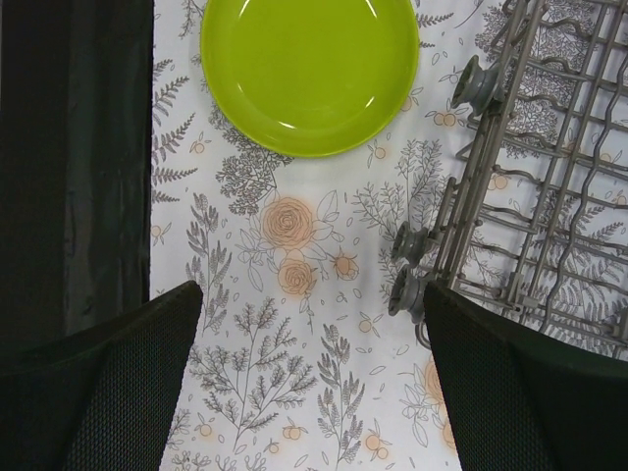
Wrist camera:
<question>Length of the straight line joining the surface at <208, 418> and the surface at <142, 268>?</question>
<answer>12.8 centimetres.</answer>
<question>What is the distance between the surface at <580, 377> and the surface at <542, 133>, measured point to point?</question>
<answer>28.0 centimetres.</answer>
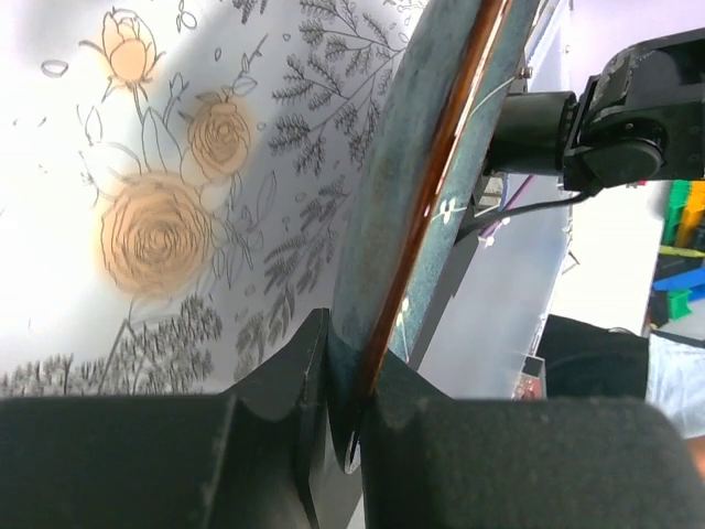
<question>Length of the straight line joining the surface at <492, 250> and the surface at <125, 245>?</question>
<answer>38.0 centimetres.</answer>
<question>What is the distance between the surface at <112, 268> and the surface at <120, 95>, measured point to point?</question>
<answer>5.1 centimetres.</answer>
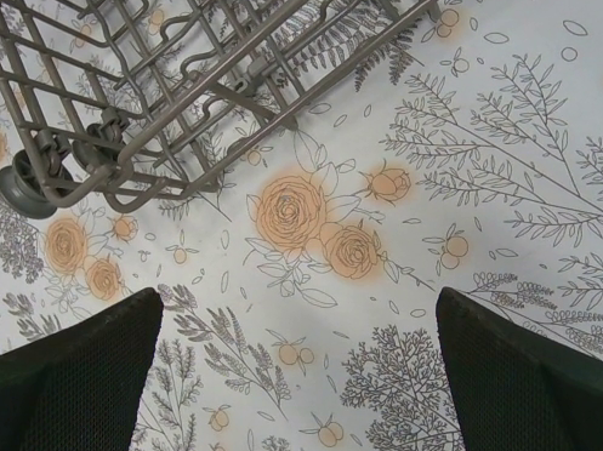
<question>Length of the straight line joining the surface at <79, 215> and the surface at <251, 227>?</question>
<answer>13.4 centimetres.</answer>
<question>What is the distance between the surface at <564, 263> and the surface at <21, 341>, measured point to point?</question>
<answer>35.6 centimetres.</answer>
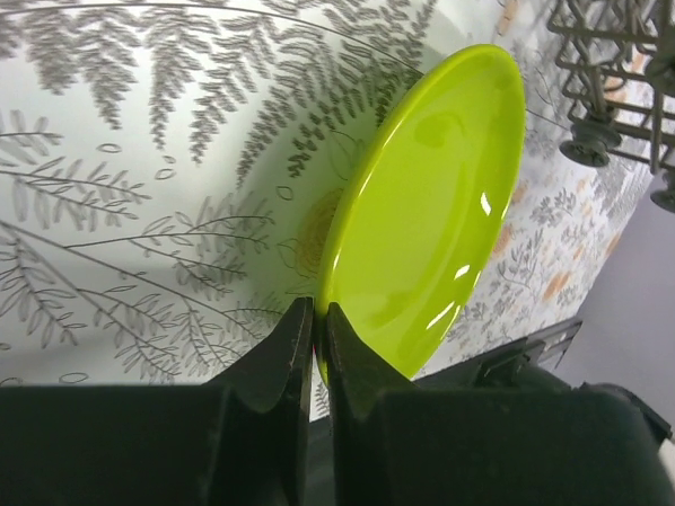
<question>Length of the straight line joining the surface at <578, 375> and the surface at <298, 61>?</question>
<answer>78.9 centimetres.</answer>
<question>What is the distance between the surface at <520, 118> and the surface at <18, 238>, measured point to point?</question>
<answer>19.7 centimetres.</answer>
